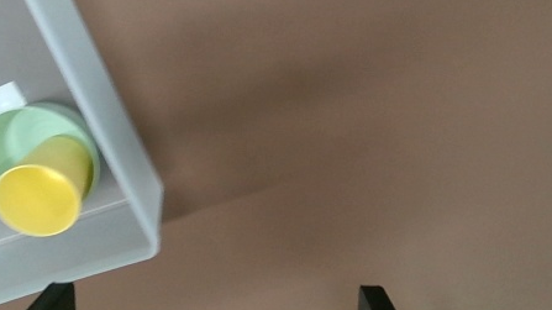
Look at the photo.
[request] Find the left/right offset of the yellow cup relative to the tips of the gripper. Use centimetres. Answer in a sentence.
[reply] To line the gripper up with the yellow cup, it needs to move 18.4 cm left.
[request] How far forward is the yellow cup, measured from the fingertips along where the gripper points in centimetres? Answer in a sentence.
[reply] In the gripper's forward direction, the gap from the tips to the yellow cup measures 27.1 cm.
